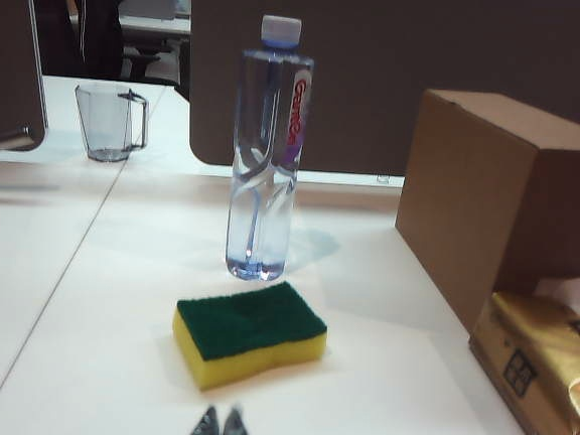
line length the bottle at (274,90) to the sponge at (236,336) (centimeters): 20.0
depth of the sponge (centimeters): 33.9
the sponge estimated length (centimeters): 10.8
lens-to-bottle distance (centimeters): 37.4
